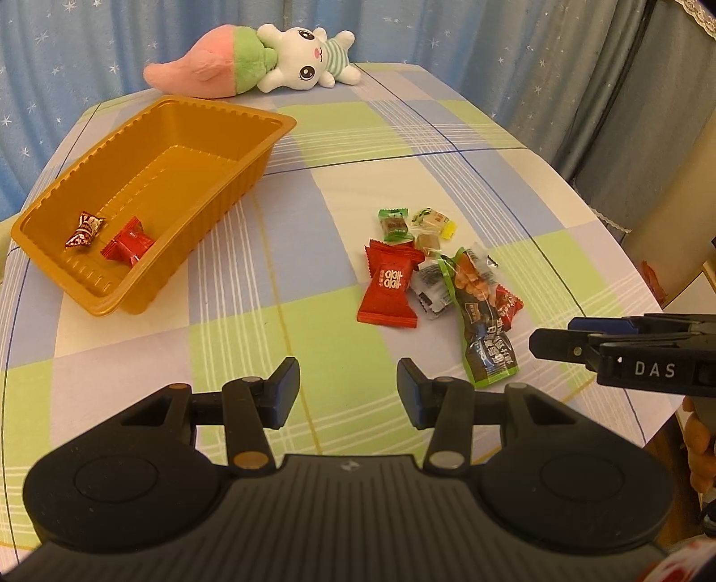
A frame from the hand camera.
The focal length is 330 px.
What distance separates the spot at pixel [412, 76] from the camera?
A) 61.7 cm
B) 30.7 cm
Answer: A
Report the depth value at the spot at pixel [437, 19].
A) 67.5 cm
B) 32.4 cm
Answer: A
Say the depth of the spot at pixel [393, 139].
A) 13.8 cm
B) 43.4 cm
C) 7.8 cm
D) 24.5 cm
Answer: B
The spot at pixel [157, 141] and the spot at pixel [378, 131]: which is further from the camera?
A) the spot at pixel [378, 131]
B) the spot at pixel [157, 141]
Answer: A
